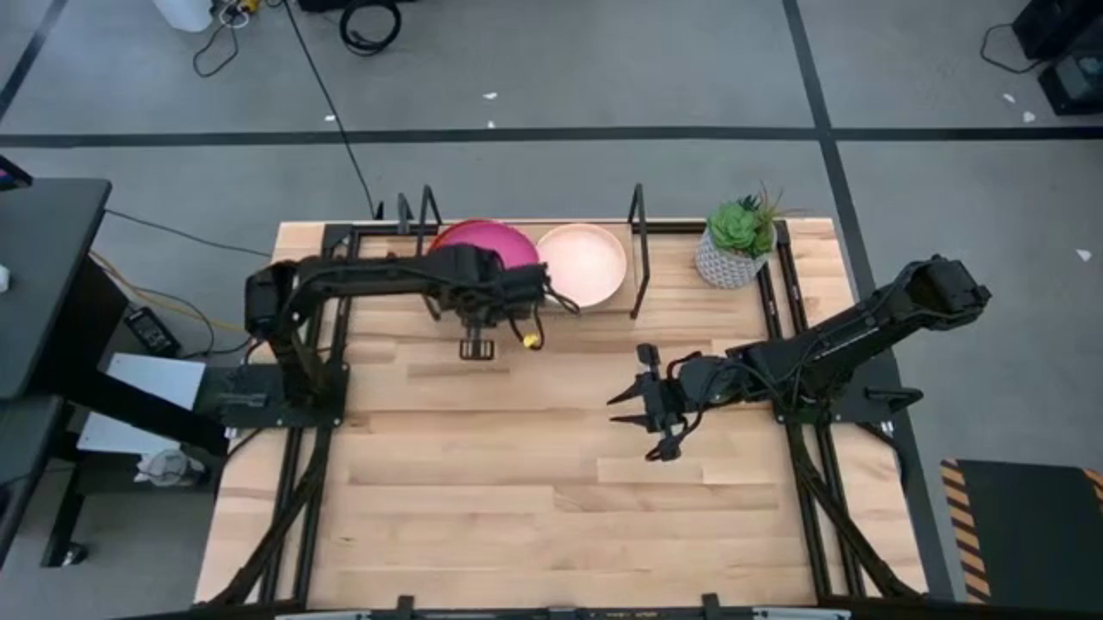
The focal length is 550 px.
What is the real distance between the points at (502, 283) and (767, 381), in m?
0.396
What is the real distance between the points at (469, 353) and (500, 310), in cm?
8.8
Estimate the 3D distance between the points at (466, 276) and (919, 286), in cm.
59.8
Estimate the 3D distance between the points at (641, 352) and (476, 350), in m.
0.261
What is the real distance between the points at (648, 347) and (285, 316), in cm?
51.6
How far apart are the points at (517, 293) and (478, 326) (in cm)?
13.9
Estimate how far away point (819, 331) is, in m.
0.742
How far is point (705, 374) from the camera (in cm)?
74.0
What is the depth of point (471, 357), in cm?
87.5
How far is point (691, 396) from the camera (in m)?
0.814
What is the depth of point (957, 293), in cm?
68.7
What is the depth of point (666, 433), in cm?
84.7
